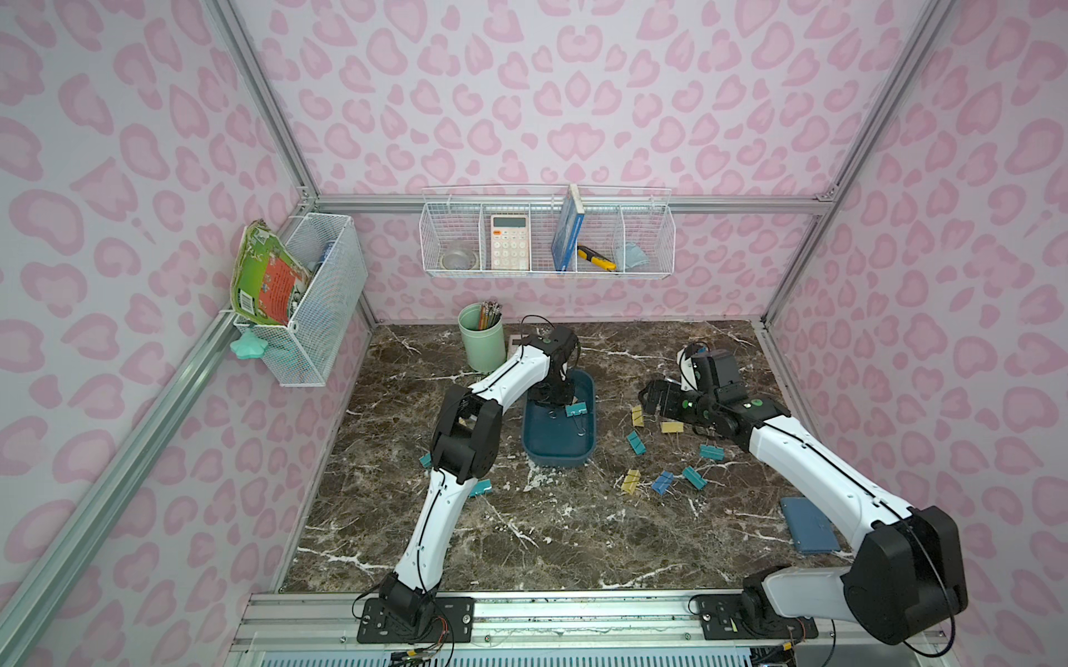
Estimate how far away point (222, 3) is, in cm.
68.2
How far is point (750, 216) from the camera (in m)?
1.024
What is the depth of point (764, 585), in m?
0.644
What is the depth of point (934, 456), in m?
0.756
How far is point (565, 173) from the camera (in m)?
0.940
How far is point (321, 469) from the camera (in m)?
0.990
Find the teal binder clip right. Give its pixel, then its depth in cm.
(639, 446), 95.7 cm
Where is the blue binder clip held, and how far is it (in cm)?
(660, 484), 89.6 cm
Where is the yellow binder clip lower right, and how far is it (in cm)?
(633, 476), 91.0 cm
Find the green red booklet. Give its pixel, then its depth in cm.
(267, 282), 74.9 cm
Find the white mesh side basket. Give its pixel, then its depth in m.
(302, 349), 0.736 m
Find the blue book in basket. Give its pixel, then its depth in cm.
(567, 232), 89.2 cm
